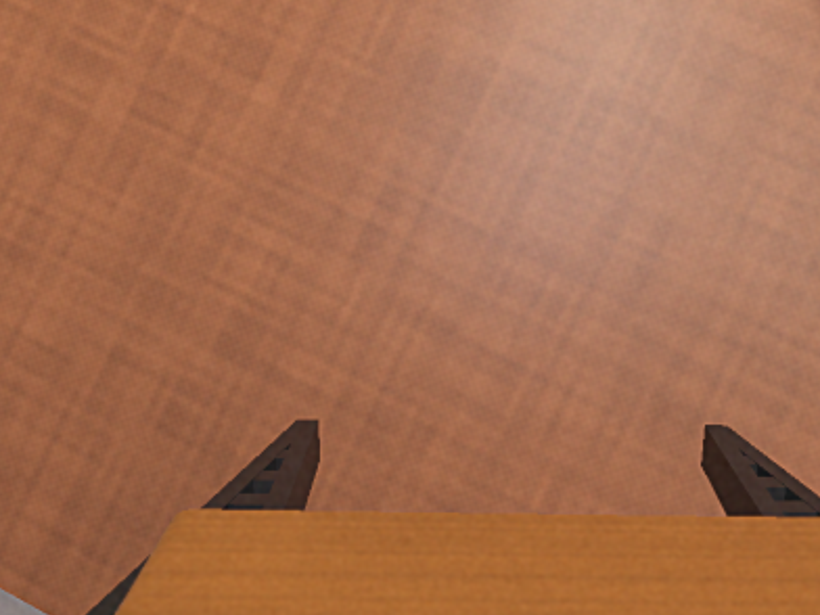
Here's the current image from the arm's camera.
How far is the surface at (201, 193) displaced sideways from the gripper fingers in cm? A rough figure will do.

Left by 10 centimetres

How far ahead along the tool axis is the surface at (471, 134) from the TCP in cm? A rough figure will do.

Approximately 14 centimetres

Which way and how far, horizontally and vertically, to line the fingers up with the surface at (471, 134) in cm? A rough figure will do.

Left by 1 centimetre and up by 4 centimetres

